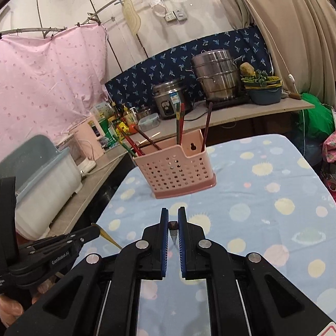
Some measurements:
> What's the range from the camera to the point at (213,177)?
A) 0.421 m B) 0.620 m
A
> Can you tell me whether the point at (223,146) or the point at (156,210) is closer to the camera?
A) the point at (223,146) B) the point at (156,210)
B
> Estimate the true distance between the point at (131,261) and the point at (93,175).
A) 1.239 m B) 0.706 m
B
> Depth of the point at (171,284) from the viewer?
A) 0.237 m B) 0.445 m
A
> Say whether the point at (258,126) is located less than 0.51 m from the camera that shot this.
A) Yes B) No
B
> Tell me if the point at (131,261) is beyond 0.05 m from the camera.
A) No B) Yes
B
